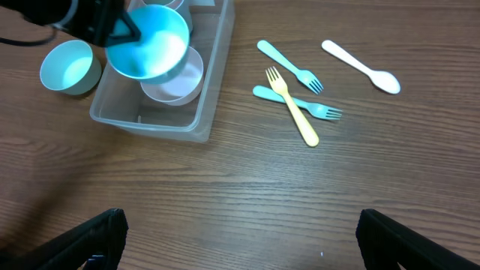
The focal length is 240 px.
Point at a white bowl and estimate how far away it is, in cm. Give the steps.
Position in the image: (178, 91)
Edges: (156, 100), (203, 64)
Size in pixels = sqrt((203 - 156)^2 + (100 - 64)^2) = 59 px
True size: about 11.6 cm
Depth = focal length * true size / size in pixels = 240 * 11.6 / 59 = 47.2 cm
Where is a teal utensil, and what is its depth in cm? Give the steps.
Position in the image: (304, 74)
Edges: (260, 41), (322, 89)
Size in pixels = sqrt((322 - 260)^2 + (89 - 41)^2) = 78 px
True size: about 15.5 cm
Depth = focal length * true size / size in pixels = 240 * 15.5 / 78 = 47.7 cm
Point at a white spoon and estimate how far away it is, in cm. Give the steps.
Position in the image: (384, 79)
Edges: (322, 46), (399, 89)
Size in pixels = sqrt((399 - 322)^2 + (89 - 46)^2) = 88 px
True size: about 15.2 cm
Depth = focal length * true size / size in pixels = 240 * 15.2 / 88 = 41.5 cm
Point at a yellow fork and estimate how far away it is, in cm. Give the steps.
Position in the image: (277, 82)
Edges: (268, 69), (316, 145)
Size in pixels = sqrt((316 - 268)^2 + (145 - 69)^2) = 90 px
True size: about 16.5 cm
Depth = focal length * true size / size in pixels = 240 * 16.5 / 90 = 44.0 cm
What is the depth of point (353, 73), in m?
0.43
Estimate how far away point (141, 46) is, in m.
0.39
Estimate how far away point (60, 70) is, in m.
0.54
